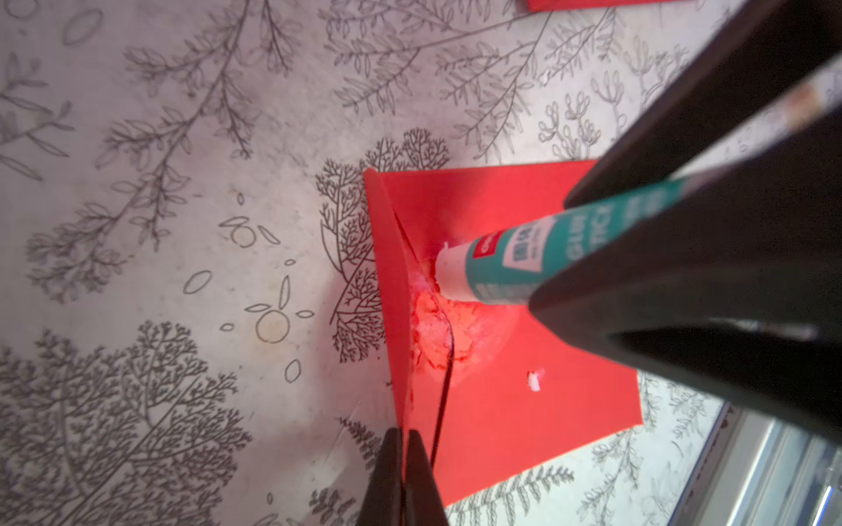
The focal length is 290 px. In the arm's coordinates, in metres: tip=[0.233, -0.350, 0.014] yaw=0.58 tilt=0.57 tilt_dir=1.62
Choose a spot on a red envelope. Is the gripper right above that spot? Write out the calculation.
Red envelope: at (507, 428)
Going straight down, the gripper lands at: (407, 433)
Error right in the picture ≈ 0.038 m
Error up in the picture ≈ -0.004 m
Picture right, in the arm's axes = (cos(yaw), sin(yaw)) = (cos(0.58), sin(0.58)) = (0.836, 0.548)
Picture up, in the arm's axes = (-sin(yaw), cos(yaw)) = (-0.548, 0.836)
Move = error right × picture right + error up × picture up = 0.038 × (0.836, 0.548) + (-0.004) × (-0.548, 0.836) = (0.034, 0.017) m
Target = tip + move = (0.233, -0.350) + (0.034, 0.017) = (0.267, -0.333) m
Length of the move = √(0.034² + 0.017²) = 0.038 m
Lined up (within 0.02 m)? 0.038 ≥ 0.02, so no
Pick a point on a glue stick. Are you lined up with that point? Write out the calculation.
Glue stick: at (495, 269)
Going straight down, the gripper lands at: (407, 433)
Error right in the picture ≈ 0.012 m
Error up in the picture ≈ 0.051 m
Picture right, in the arm's axes = (cos(yaw), sin(yaw)) = (cos(0.58), sin(0.58)) = (0.836, 0.548)
Picture up, in the arm's axes = (-sin(yaw), cos(yaw)) = (-0.548, 0.836)
Move = error right × picture right + error up × picture up = 0.012 × (0.836, 0.548) + 0.051 × (-0.548, 0.836) = (-0.018, 0.049) m
Target = tip + move = (0.233, -0.350) + (-0.018, 0.049) = (0.215, -0.301) m
Length of the move = √((-0.018)² + 0.049²) = 0.052 m
Lined up (within 0.02 m)? 0.052 ≥ 0.02, so no
